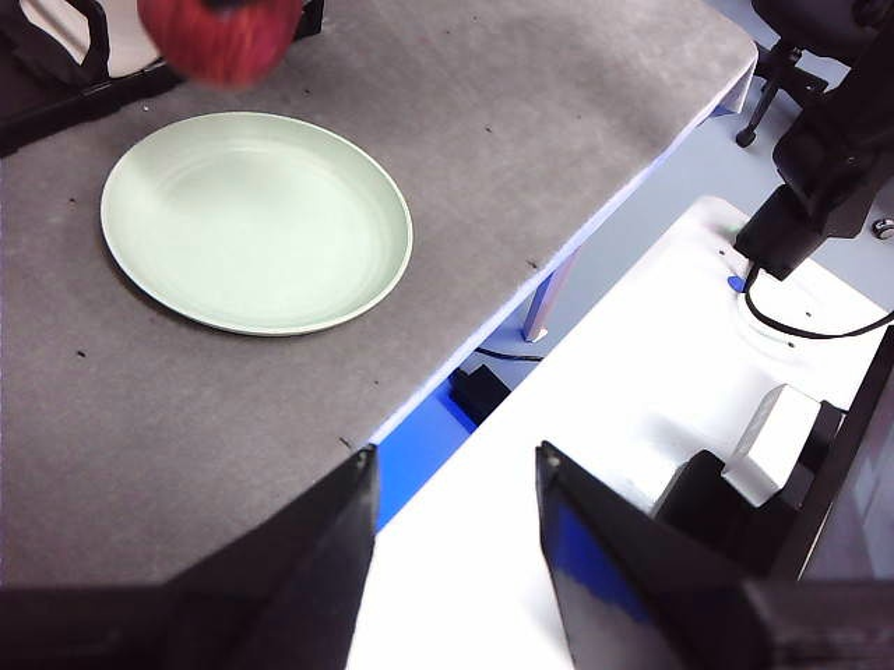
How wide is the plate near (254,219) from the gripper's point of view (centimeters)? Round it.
20 centimeters
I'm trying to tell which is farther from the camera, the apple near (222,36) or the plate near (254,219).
the plate
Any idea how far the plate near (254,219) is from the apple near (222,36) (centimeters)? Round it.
14 centimeters
